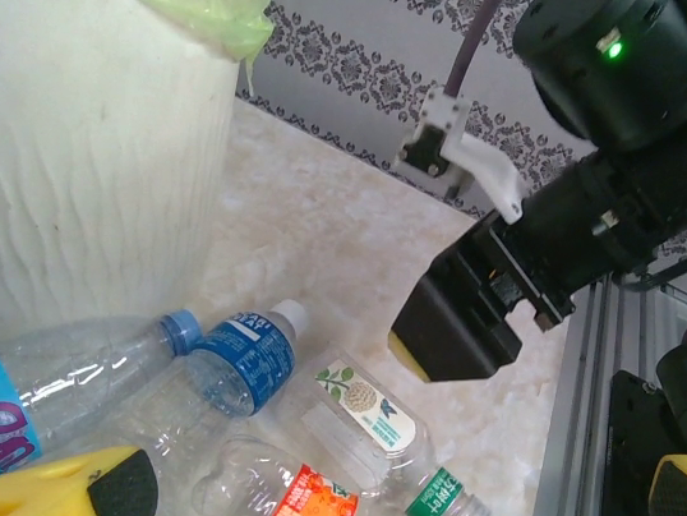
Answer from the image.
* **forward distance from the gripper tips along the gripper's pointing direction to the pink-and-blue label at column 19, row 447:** 134 mm
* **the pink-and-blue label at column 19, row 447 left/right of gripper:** left
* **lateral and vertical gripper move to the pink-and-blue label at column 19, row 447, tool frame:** 207 mm to the left, then 121 mm down
